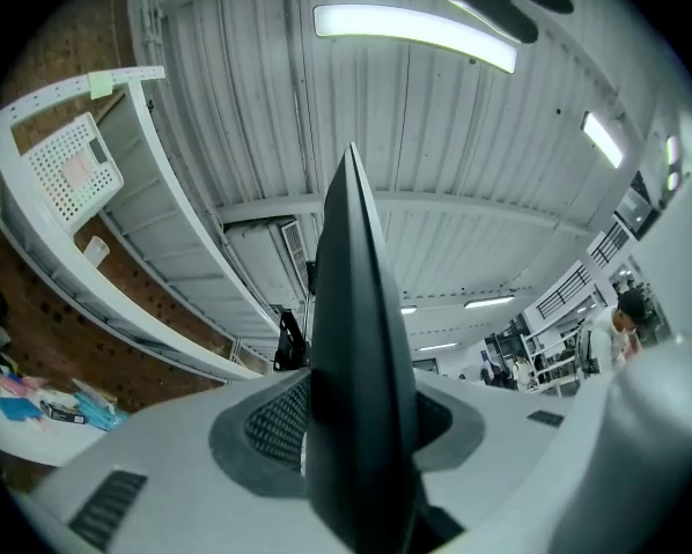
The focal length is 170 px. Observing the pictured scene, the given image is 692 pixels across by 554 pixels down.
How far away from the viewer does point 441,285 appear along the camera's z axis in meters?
2.797

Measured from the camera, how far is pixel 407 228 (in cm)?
191.4

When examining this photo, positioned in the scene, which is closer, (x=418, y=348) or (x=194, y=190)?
(x=194, y=190)

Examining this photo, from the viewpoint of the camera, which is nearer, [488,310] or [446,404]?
[446,404]

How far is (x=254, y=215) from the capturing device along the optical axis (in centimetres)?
146.3

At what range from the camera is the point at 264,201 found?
4.890 ft

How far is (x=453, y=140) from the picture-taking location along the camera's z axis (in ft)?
3.805

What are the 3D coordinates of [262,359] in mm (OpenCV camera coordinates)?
(-1179, 1153, 2167)

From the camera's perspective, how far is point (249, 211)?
4.659 feet

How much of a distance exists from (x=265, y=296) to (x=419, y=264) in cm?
220.2

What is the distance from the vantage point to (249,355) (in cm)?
190.2

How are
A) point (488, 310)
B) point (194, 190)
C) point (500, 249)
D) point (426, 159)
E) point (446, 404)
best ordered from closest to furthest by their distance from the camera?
point (446, 404) → point (194, 190) → point (426, 159) → point (500, 249) → point (488, 310)

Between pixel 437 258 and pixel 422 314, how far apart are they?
1.764 metres

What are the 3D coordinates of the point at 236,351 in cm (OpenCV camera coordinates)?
(-114.9, 77.4, 156.6)

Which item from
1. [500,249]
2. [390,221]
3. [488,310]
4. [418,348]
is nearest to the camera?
[390,221]

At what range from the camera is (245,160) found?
1.255 metres

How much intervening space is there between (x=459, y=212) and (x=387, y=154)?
2.933 ft

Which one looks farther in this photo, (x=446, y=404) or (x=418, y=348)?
(x=418, y=348)

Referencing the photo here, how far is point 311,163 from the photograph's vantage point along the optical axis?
52.93 inches

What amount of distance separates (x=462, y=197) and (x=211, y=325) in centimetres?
272.7

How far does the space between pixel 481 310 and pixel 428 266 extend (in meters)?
2.794

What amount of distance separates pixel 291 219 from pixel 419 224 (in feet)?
4.558

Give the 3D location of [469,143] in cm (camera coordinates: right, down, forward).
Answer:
(110.3, -120.3, 115.8)
